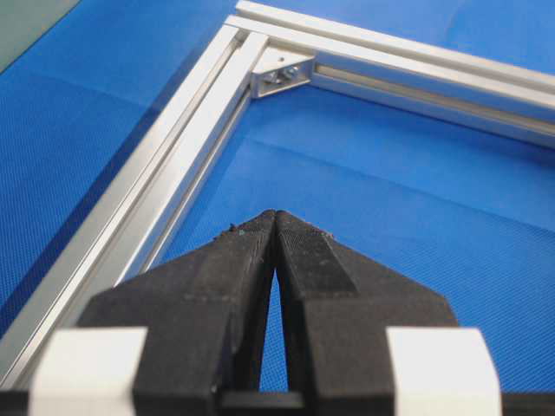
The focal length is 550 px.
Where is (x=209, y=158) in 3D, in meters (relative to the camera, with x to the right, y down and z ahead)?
(-0.031, -0.025, 0.295)

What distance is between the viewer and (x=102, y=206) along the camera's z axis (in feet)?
0.832

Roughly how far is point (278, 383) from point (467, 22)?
1.014 feet

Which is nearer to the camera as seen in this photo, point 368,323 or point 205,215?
point 368,323

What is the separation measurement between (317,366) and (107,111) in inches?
11.34

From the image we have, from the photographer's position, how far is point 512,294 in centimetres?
26.0

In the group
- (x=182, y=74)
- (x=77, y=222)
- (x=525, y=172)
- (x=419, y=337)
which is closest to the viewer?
(x=419, y=337)

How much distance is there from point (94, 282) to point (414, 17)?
300mm

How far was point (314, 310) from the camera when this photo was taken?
72mm

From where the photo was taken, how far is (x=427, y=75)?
31.5 cm

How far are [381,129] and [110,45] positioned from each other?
185 mm

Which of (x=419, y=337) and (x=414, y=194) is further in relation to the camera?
(x=414, y=194)

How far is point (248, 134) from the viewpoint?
318mm

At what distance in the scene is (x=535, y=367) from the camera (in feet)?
0.777

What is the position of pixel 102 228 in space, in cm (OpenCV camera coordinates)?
(-7.3, 1.1, 24.6)

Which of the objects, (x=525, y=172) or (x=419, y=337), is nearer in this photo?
(x=419, y=337)

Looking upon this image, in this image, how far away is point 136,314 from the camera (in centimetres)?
7.2

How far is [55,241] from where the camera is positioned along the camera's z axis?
0.266 m

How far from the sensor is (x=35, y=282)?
0.251 metres

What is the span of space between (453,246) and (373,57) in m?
0.121

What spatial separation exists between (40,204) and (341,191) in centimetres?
15.5

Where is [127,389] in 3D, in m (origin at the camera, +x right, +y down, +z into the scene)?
(-0.016, 0.021, 0.062)

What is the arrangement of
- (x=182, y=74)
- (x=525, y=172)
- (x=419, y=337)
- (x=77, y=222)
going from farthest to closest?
(x=182, y=74)
(x=525, y=172)
(x=77, y=222)
(x=419, y=337)
